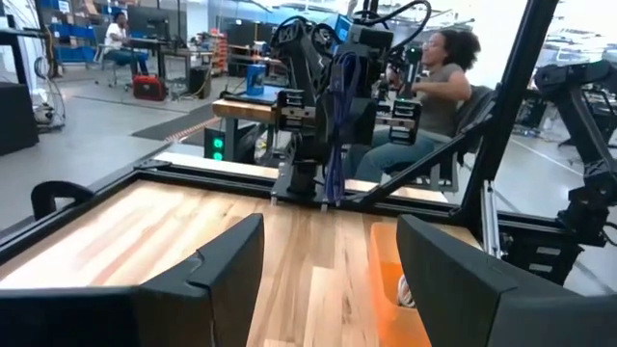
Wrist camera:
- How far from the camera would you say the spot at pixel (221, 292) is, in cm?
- 6.5 centimetres
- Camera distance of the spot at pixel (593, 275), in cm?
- 214.8 centimetres
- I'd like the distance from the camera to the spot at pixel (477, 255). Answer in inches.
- 3.0 inches
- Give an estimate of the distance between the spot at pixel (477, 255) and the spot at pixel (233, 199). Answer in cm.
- 65.3 centimetres
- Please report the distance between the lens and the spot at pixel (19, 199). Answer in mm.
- 2117 millimetres
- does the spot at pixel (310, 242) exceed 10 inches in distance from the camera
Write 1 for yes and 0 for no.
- 1
